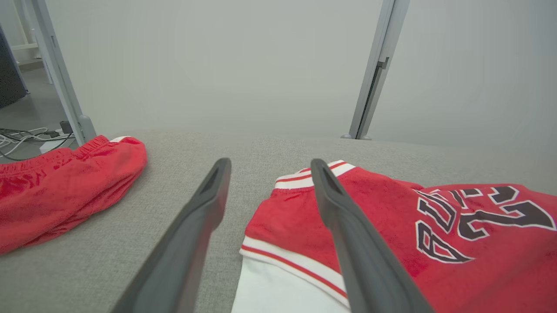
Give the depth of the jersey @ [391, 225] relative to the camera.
Around 190 millimeters.
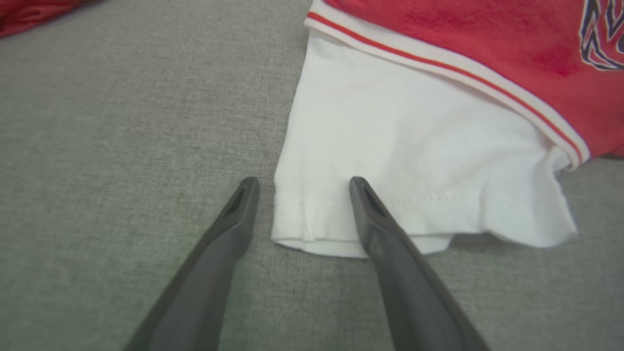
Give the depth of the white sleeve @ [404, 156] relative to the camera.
Around 107 millimeters.
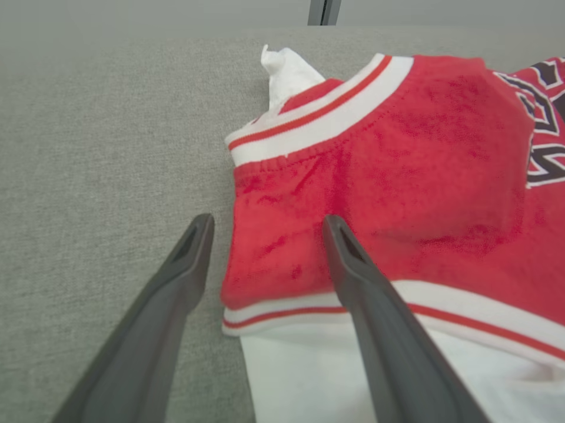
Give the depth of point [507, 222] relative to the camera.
Around 128 millimeters.
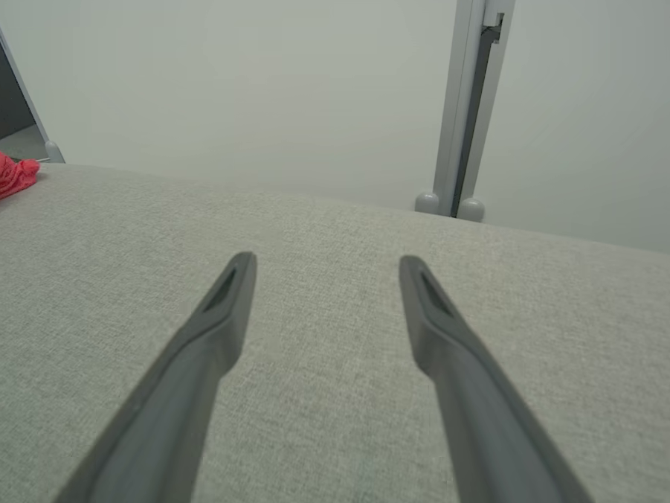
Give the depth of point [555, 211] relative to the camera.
Around 543 millimeters.
